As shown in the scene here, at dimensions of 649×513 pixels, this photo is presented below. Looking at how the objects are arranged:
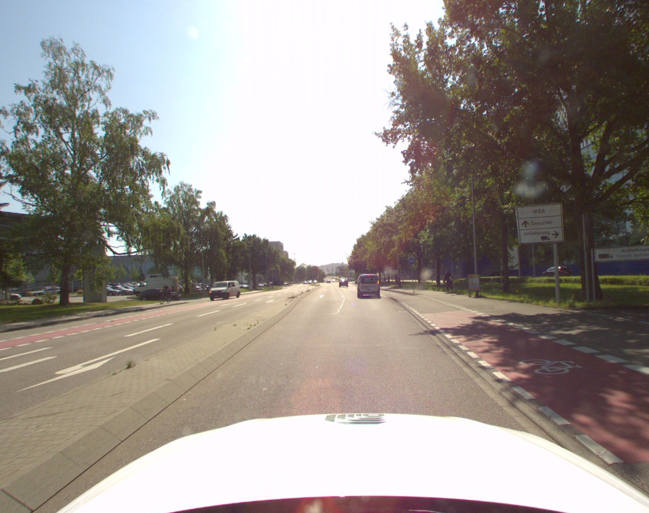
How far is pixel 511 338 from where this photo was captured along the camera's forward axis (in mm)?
7593

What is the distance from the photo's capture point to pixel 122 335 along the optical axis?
1221 centimetres

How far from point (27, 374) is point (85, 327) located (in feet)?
35.8

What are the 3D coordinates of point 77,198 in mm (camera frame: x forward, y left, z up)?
(32264, 20458, 4710)

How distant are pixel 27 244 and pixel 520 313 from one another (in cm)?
3346

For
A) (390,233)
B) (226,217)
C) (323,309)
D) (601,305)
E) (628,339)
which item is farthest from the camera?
(226,217)

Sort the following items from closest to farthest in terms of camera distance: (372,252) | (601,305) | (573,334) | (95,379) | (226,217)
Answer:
(95,379), (573,334), (601,305), (226,217), (372,252)

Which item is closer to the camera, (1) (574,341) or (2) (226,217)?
(1) (574,341)

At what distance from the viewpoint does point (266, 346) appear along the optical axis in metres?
8.12

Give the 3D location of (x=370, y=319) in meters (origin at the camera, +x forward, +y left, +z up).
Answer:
(12.70, -1.68, -2.22)

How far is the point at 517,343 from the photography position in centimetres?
706

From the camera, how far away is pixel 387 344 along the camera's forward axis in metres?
8.02

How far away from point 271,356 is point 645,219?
63.5 ft

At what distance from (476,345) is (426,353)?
114 cm

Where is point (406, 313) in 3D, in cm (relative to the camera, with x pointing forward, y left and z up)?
(1480, -345, -235)

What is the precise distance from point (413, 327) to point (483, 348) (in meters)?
3.59

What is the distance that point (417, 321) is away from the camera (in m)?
11.9

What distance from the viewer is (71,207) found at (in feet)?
93.8

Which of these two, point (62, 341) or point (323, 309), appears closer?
point (62, 341)

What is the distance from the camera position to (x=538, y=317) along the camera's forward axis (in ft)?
33.2

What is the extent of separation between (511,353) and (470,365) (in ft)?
3.33

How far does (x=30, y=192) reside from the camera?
2899 centimetres

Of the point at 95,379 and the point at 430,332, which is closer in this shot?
the point at 95,379
